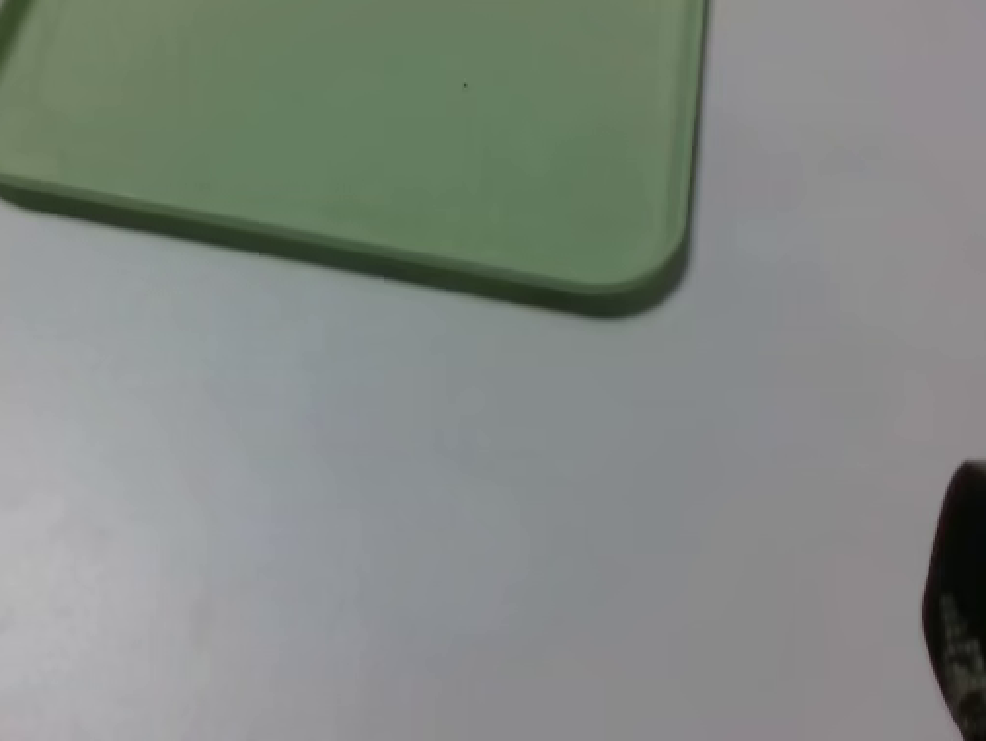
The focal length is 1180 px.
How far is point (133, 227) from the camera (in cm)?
41.8
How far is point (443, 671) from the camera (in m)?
0.341
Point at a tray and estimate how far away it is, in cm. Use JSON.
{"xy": [369, 38], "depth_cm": 46.4}
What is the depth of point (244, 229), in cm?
40.9
